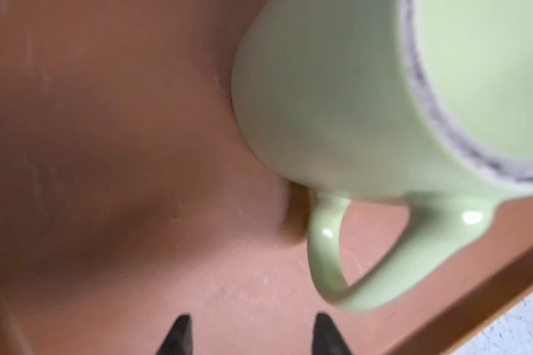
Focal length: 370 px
If a person nudged the handle at (447, 219) into line with the gripper, toward which side of the image would they nudge it?

Left.

what move in the camera's directions, left/right, up/down and forward/back, gets the mug at (444, 63) to where the handle at (447, 219) is? Answer in cm.

0.7 centimetres right, then 2.9 centimetres down, then 1.3 centimetres forward.

